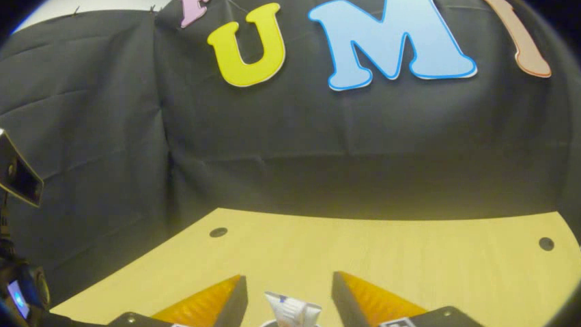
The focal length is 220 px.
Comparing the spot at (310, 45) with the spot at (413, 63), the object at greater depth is the spot at (310, 45).
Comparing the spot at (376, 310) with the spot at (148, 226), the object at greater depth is the spot at (148, 226).
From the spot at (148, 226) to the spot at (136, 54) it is 906mm.
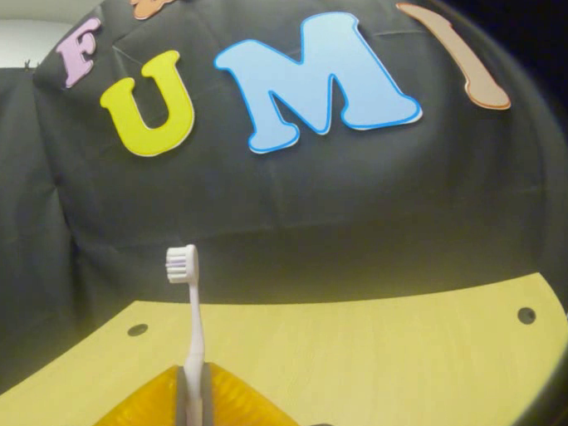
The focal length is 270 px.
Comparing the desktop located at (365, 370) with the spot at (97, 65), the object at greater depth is the spot at (97, 65).
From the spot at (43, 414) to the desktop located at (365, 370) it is 542mm.
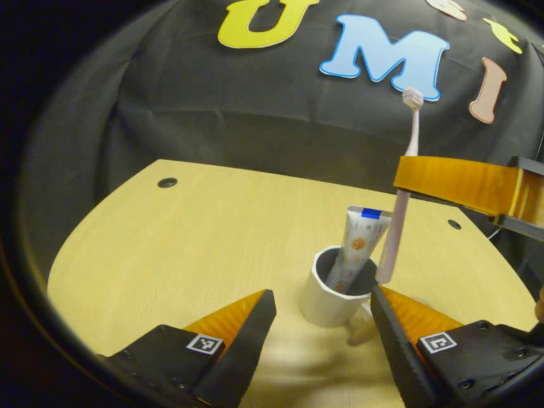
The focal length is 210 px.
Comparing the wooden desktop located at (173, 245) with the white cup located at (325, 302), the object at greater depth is the wooden desktop.
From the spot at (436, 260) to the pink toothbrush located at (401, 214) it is 392mm.
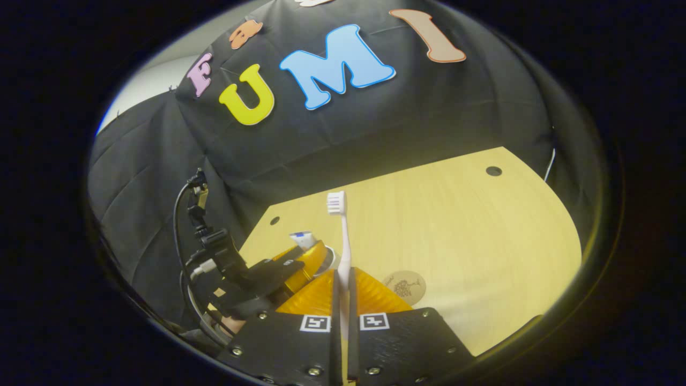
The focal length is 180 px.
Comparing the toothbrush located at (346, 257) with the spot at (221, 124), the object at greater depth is the spot at (221, 124).
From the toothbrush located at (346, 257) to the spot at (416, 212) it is 336mm.
